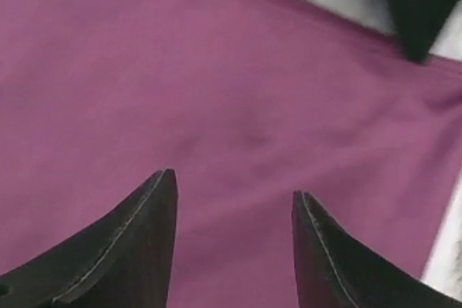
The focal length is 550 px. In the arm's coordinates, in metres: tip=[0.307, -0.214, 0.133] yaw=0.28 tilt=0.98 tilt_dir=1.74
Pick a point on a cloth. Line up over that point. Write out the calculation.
Cloth: at (117, 56)
Spot straight below the gripper: (204, 198)
Error right in the picture ≈ -0.042 m
Error up in the picture ≈ 0.068 m
Picture right, in the arm's axes = (cos(yaw), sin(yaw)) = (cos(0.28), sin(0.28)) = (0.961, 0.276)
Picture up, in the arm's axes = (-sin(yaw), cos(yaw)) = (-0.276, 0.961)
Move = error right * picture right + error up * picture up = -0.042 * (0.961, 0.276) + 0.068 * (-0.276, 0.961) = (-0.059, 0.054) m
New position = tip + move = (0.307, -0.214) + (-0.059, 0.054) = (0.248, -0.160) m
Distance to move = sqrt((-0.059)^2 + 0.054^2) = 0.080 m
Lined up to begin with (within 0.02 m)? 0.080 >= 0.02, so no
